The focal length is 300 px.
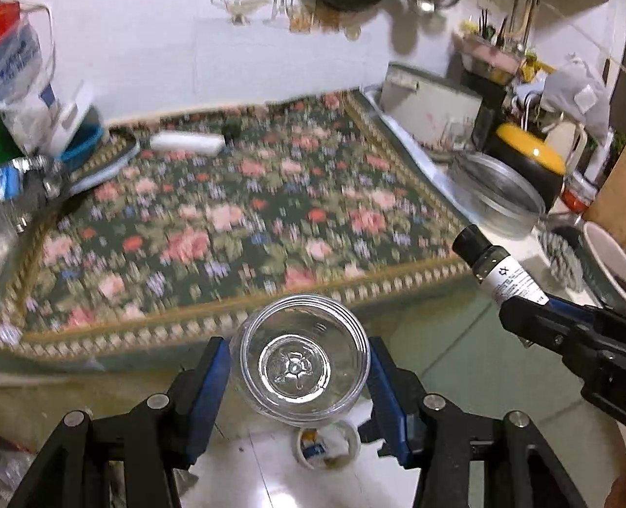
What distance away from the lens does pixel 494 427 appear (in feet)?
0.192

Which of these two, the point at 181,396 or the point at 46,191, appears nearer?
the point at 181,396

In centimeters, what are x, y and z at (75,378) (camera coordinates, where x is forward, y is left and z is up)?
(21.6, 24.4, -12.5)

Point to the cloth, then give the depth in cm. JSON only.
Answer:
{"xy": [248, 218], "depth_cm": 40.3}

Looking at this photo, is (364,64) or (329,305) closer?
(329,305)

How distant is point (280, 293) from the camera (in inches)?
12.68

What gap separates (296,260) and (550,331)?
0.292 meters

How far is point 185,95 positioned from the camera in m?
0.567

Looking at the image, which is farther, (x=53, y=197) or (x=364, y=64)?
(x=364, y=64)

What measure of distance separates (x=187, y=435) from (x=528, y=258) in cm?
60.0

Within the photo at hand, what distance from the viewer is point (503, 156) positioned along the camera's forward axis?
606 mm

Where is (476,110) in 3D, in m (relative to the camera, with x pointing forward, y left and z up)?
(0.561, -0.378, 0.334)

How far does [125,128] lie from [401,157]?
61.5 cm

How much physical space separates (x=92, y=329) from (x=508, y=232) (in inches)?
25.74

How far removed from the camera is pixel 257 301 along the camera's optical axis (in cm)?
31.0

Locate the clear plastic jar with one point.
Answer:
(299, 362)

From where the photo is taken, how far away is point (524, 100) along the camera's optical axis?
66.4cm

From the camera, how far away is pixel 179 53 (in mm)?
493

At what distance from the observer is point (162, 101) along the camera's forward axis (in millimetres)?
554
